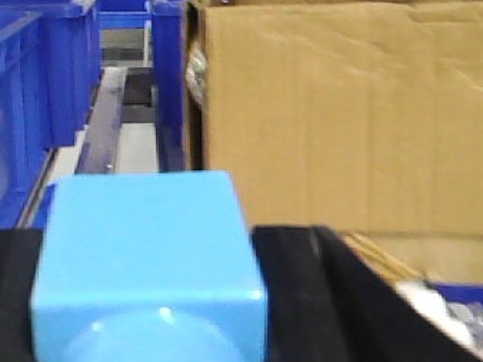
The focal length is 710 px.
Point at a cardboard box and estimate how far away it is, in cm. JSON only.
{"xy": [419, 116], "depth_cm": 46.6}
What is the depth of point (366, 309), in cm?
8.4
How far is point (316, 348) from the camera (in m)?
0.083
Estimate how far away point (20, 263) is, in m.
0.097
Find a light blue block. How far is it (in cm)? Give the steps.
Position in the image: (149, 304)
Edge pixels: (32, 312), (266, 312)
Apparent span = 266 - 32 = 234 px
Real span ≈ 2.8 cm
Distance from the camera = focal length · real span / apparent span = 710 · 2.8 / 234 = 8.5 cm
